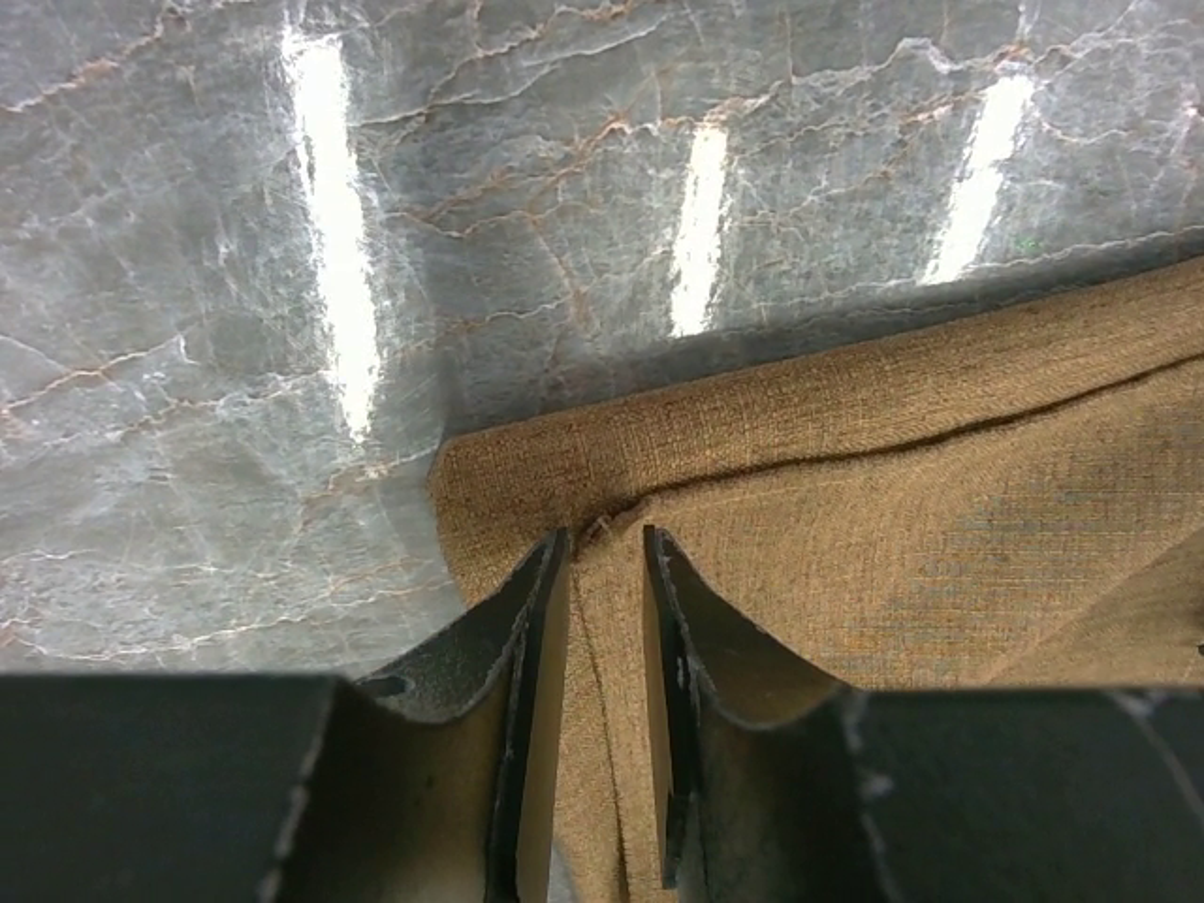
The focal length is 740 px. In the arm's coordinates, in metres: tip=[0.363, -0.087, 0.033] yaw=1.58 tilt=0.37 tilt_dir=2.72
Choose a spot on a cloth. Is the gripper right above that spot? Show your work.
Cloth: pixel (960, 503)
Going straight down, the gripper lands at: (594, 510)
Offset right in the picture ≈ 0.094 m
Offset up in the picture ≈ -0.014 m
Picture right, in the arm's axes = (cos(yaw), sin(yaw)) = (cos(1.58), sin(1.58)) = (-0.009, 1.000)
Picture up, in the arm's axes = (-sin(yaw), cos(yaw)) = (-1.000, -0.009)
Move = offset right × picture right + offset up × picture up = 0.094 × (-0.009, 1.000) + (-0.014) × (-1.000, -0.009) = (0.013, 0.094) m
New position = tip + move = (0.363, -0.087) + (0.013, 0.094) = (0.376, 0.007) m
Length of the move = √(0.013² + 0.094²) = 0.095 m
Lined up (within 0.02 m)? 0.095 ≥ 0.02, so no
